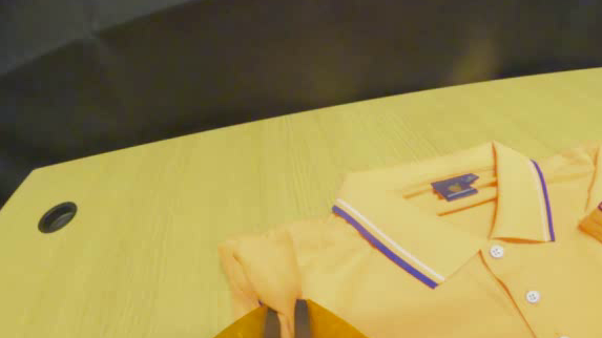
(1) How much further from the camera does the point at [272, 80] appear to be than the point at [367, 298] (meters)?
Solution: 0.239
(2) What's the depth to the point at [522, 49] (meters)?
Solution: 0.407
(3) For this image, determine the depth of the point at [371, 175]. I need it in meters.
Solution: 0.273
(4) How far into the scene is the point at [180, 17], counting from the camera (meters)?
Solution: 0.365
